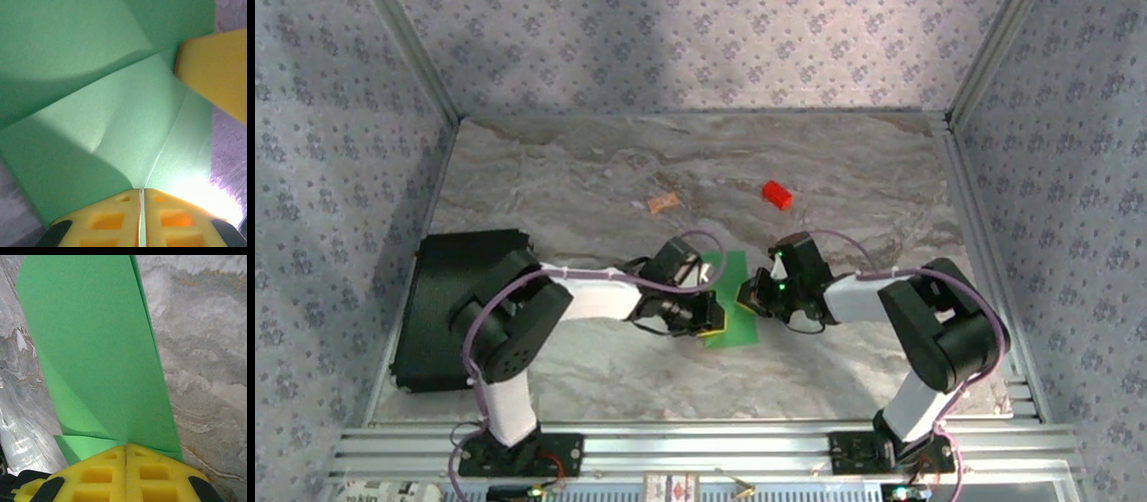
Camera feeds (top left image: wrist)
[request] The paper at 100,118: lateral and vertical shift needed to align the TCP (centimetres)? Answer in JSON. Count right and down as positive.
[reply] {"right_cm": -1.4, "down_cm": -4.5}
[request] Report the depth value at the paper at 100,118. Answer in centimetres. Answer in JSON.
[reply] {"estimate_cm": 6.6}
